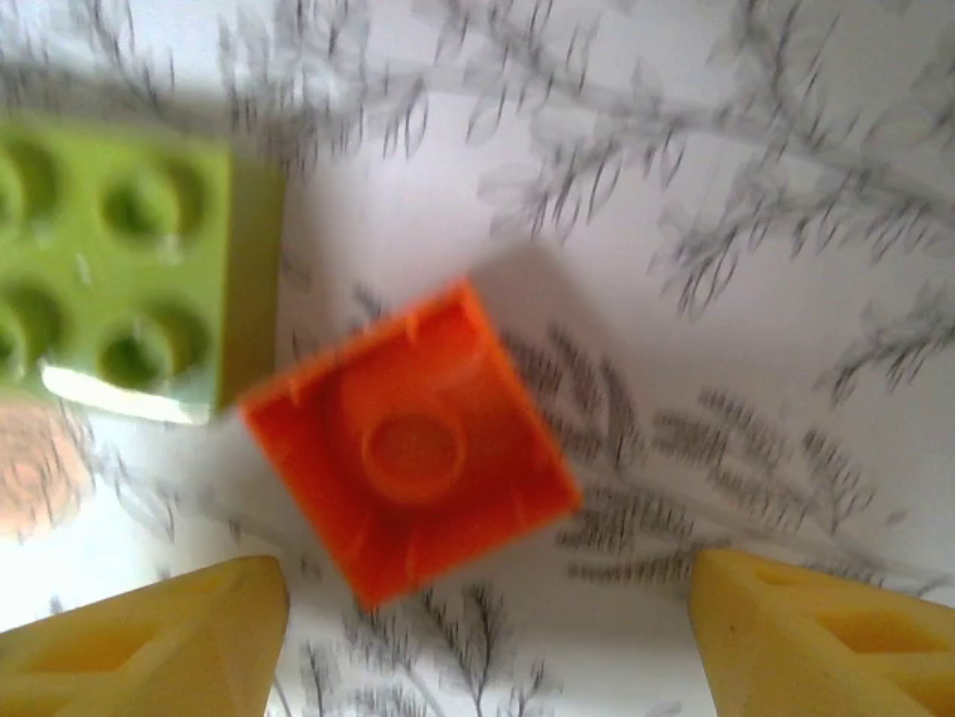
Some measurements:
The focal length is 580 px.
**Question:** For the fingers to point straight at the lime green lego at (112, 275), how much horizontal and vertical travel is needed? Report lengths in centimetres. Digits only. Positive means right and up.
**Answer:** [-4.2, 5.3]

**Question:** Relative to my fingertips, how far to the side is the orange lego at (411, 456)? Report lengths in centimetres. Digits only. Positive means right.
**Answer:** -1.0

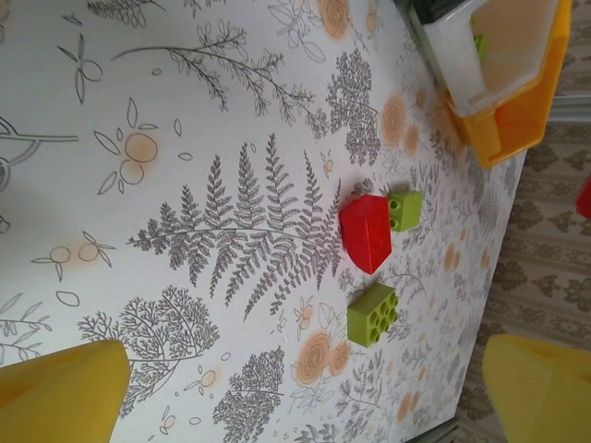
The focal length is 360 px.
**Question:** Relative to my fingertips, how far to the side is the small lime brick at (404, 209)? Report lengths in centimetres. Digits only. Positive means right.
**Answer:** 8.7

